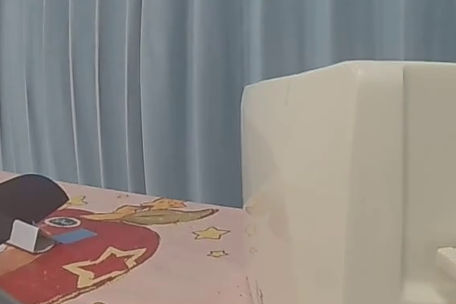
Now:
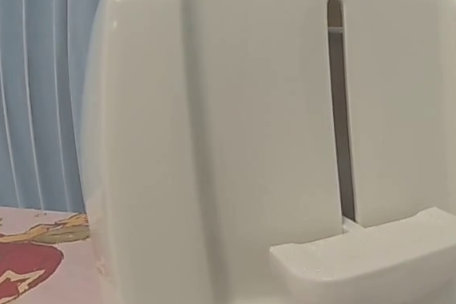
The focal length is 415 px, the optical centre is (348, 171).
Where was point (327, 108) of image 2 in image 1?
out of view
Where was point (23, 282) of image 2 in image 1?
[129, 258]
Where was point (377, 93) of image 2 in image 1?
out of view
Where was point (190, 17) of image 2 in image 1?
[406, 97]
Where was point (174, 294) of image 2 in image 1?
[376, 276]
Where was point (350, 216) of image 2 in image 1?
out of view
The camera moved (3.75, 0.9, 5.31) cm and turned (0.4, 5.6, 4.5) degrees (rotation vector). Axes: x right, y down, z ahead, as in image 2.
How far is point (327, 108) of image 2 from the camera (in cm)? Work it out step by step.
In image 1: out of view, so can't triangulate
Depth: about 10.2 cm
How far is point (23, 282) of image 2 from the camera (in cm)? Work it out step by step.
In image 1: (129, 258)
Lens distortion: too large to triangulate
Depth: about 28.9 cm
